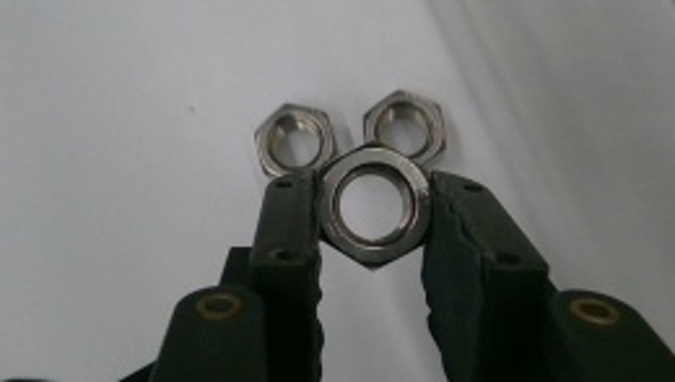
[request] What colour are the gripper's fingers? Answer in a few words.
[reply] Black or very dark grey.
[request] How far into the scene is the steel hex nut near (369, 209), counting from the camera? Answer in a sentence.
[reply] In camera coordinates, the steel hex nut near (369, 209) has a depth of 154 mm.
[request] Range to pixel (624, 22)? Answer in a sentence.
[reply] Measured from the camera, pixel (624, 22) is 165 mm away.
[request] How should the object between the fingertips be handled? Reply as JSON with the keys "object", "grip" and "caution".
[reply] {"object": "metal hex nut", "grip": "hold it firmly by opposite outer sides", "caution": "lift it straight up so it doesn't knock the two nuts beside it"}
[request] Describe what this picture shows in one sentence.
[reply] A dark two-fingered gripper has its fingertips on either side of a metal hex nut, with two more nuts just beyond it on a pale surface.
